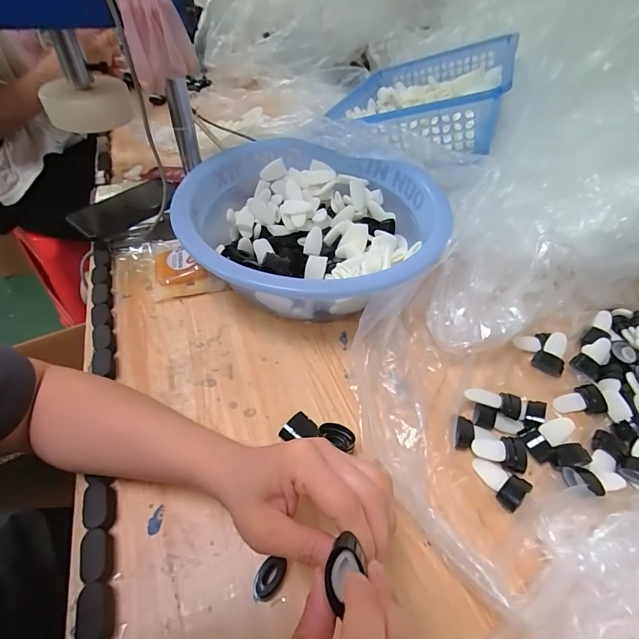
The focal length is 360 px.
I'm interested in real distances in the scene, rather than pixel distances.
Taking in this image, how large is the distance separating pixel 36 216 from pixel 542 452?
102.9 centimetres

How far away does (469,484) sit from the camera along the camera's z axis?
33.7cm

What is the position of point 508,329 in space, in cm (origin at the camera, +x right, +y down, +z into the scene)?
(20.3, 1.0, 39.1)

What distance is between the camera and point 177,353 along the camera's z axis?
1.423ft

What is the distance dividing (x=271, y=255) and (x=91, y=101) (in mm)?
276

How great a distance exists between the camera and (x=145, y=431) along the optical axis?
281mm

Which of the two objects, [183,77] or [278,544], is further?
[183,77]

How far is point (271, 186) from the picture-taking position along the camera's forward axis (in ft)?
1.911

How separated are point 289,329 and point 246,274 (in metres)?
0.122

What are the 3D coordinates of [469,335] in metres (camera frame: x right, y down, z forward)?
(0.167, 0.017, 0.405)

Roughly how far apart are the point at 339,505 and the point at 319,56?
1.160 meters

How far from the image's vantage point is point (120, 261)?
0.532 meters

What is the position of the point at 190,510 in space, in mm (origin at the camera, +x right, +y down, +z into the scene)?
(-114, 169, 322)

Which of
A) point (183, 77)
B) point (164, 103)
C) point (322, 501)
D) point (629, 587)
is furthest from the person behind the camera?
point (164, 103)

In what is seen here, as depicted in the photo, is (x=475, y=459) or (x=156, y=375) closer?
(x=475, y=459)

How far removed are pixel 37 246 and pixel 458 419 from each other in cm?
100.7

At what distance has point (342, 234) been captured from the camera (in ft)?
1.775

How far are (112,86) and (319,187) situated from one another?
30.5cm

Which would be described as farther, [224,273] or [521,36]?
[521,36]

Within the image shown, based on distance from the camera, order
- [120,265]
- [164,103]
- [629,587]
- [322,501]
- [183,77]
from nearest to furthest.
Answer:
[322,501] < [629,587] < [183,77] < [120,265] < [164,103]

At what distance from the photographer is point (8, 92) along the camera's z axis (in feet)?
2.185

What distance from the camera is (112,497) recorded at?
32.6 cm

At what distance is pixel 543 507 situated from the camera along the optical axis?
31.4 centimetres
